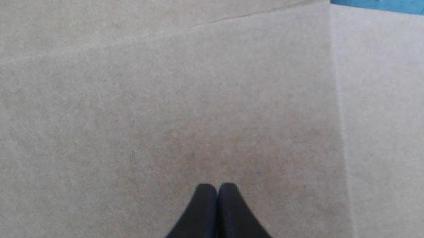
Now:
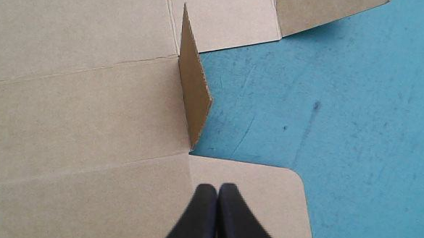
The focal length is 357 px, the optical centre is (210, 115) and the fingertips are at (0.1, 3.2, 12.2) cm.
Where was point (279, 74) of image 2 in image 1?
out of view
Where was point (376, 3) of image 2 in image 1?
out of view
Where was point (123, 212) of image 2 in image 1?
[195, 120]
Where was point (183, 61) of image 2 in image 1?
out of view
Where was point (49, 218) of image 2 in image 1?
[75, 124]
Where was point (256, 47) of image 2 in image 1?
out of view
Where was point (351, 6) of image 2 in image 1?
out of view
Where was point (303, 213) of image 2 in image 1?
out of view
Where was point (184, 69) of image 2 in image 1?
out of view
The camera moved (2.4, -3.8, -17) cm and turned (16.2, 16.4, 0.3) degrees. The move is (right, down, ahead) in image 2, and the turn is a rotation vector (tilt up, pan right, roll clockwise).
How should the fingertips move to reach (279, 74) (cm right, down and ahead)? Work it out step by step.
Match in image 1: out of view, so can't triangulate
Depth by eye ≈ 35.2 cm
Right of the camera = (x - centre x) · depth / focal length = (279 - 210) · 35.2 / 357 = 6.8 cm
Down from the camera = (y - centre y) · depth / focal length = (74 - 115) · 35.2 / 357 = -4.0 cm
From the fingertips = (right, down, depth) - fingertips = (6.8, -4.0, 35.2) - (0.1, 3.2, 12.2) = (6.7, -7.2, 23.0) cm
Between the fingers? no
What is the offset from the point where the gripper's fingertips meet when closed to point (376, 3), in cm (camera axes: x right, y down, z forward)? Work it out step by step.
Match in image 1: out of view, so can't triangulate
Depth by eye ≈ 30.3 cm
Right of the camera ≈ 13.9 cm
Down from the camera ≈ -9.4 cm
From the fingertips = (right, down, depth) - fingertips = (13.9, -9.4, 30.3) - (0.1, 3.2, 12.2) = (13.8, -12.6, 18.1) cm
Between the fingers? no
